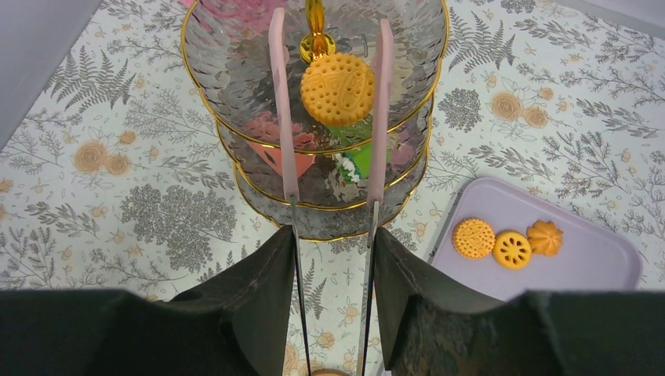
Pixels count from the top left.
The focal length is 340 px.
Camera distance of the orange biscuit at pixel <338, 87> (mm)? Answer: 207 millimeters
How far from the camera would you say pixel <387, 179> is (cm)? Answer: 28.7 centimeters
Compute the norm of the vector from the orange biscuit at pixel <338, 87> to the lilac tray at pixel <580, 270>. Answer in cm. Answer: 38.3 centimeters
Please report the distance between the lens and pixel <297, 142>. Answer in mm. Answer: 205 millimeters
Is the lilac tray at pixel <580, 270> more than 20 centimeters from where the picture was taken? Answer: yep
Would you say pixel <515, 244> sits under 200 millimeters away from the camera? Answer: nope
